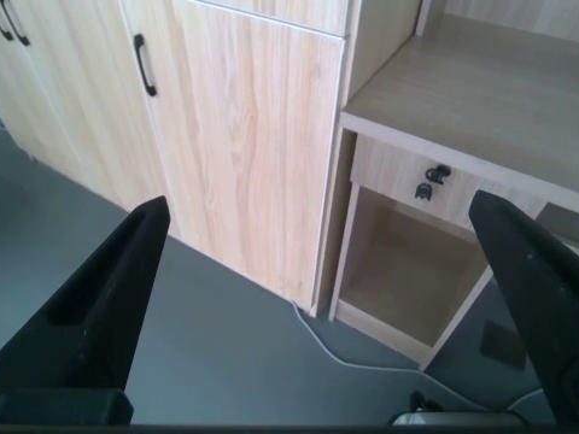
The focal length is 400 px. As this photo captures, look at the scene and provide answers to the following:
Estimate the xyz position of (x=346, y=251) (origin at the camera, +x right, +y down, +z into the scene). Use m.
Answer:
(0.125, 0.077, 0.869)

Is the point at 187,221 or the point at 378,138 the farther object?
the point at 187,221

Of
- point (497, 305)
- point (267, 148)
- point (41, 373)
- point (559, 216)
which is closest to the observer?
point (41, 373)

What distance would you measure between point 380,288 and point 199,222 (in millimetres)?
515

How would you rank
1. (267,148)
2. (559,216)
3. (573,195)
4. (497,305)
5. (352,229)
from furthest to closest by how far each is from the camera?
1. (497,305)
2. (352,229)
3. (267,148)
4. (559,216)
5. (573,195)

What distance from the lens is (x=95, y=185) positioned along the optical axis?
1261 mm

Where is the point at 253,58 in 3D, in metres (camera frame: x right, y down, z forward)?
(-0.056, -0.247, 0.616)

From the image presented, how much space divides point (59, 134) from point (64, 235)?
14.29 inches

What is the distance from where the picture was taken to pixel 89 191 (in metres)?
1.450

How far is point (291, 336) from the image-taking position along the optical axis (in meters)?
1.085

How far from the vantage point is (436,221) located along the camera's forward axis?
1137 mm

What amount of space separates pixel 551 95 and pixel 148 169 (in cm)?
87.3

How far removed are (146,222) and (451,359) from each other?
3.630 ft

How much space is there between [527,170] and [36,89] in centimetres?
115.7

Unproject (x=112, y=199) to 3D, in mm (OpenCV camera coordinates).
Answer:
(-574, -56, 1259)

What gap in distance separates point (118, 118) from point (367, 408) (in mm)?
929

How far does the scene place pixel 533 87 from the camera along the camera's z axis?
2.156 feet

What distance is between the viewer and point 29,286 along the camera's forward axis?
1.186 meters

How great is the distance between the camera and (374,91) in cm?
64.5

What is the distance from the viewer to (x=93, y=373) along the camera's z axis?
0.079 metres

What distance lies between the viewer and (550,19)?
75.7cm

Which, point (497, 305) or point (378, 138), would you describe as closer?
point (378, 138)
